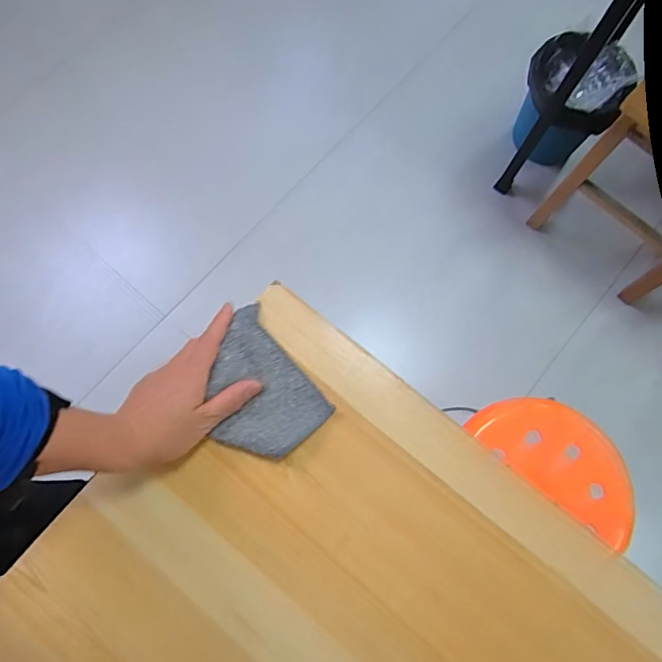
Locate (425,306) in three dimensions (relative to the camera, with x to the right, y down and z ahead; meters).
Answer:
(0.241, -0.062, 1.254)

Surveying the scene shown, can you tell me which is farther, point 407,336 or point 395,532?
point 407,336

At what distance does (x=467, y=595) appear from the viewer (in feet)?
1.35

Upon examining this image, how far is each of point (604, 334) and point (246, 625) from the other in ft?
3.63

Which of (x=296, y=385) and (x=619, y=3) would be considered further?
(x=619, y=3)

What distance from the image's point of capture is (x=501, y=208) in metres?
1.26

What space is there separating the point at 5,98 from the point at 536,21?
1.64m

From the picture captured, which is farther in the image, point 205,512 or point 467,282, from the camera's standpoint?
point 467,282

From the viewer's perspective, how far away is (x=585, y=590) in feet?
1.35

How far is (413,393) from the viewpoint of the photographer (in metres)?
0.45

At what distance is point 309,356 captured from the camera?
0.46 meters

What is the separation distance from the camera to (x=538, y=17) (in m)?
1.28

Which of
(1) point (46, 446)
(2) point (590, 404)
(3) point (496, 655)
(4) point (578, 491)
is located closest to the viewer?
(1) point (46, 446)

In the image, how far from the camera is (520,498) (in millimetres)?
426

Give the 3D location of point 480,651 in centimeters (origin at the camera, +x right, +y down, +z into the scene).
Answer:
(12.3, 26.3, 40.1)

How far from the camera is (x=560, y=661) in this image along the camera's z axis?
15.86 inches

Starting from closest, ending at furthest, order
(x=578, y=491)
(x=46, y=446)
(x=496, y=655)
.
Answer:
(x=46, y=446) < (x=496, y=655) < (x=578, y=491)

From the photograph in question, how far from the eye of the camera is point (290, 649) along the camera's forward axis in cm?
39.9

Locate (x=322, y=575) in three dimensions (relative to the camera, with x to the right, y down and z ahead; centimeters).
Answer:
(-0.7, 20.7, 41.5)

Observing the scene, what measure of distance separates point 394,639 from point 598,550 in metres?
0.19

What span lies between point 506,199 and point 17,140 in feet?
5.20

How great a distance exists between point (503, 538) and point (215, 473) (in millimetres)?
257

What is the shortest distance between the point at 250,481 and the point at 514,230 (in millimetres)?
1060
